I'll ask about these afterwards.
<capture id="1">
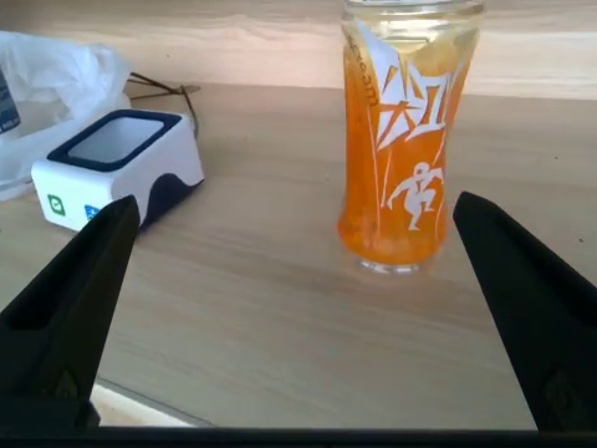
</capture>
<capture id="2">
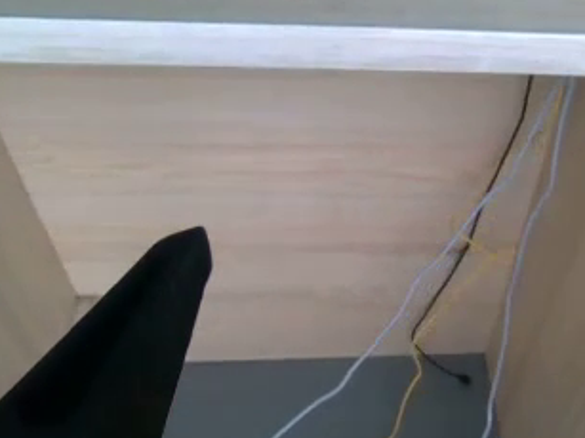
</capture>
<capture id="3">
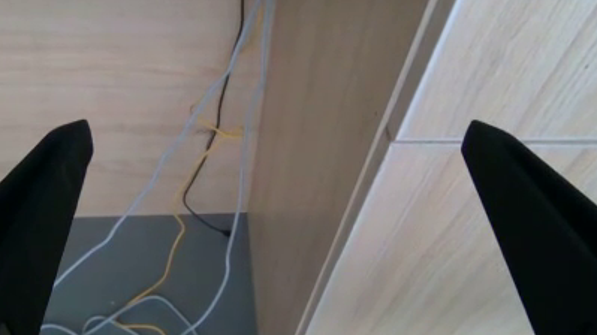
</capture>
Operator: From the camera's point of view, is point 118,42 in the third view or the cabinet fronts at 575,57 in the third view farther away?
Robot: Point 118,42 in the third view.
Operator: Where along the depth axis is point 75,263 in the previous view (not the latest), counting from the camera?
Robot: Approx. 41.9 inches.
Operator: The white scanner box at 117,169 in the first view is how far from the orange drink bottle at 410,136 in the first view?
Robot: Approx. 8.1 inches.
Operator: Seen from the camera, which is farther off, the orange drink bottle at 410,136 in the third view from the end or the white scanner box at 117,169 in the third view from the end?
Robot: The white scanner box.
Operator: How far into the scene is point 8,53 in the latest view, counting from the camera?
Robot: Approx. 31.2 inches.
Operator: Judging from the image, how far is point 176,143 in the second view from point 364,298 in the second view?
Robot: Approx. 16.4 inches.
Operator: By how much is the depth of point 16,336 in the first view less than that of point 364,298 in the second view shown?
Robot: 40.1 inches.
